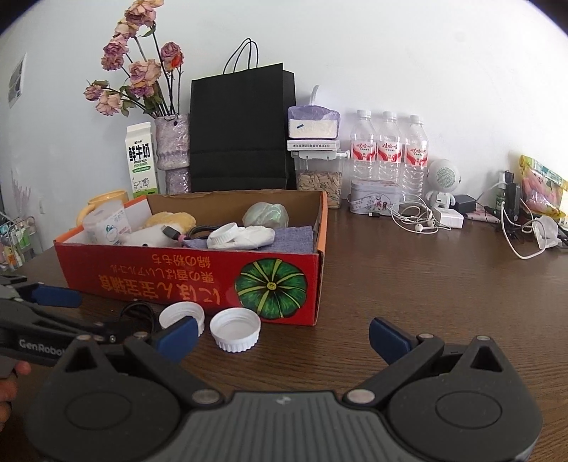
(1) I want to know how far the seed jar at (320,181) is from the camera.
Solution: I'd estimate 53.5 centimeters.
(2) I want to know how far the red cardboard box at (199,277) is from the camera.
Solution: I'd estimate 21.6 centimeters.
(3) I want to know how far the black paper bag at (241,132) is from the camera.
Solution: I'd estimate 54.2 centimeters.
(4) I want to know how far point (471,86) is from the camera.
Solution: I'd estimate 42.5 centimeters.
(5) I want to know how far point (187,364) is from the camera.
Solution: I'd estimate 18.2 centimeters.
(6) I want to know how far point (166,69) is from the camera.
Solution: I'd estimate 45.6 centimeters.
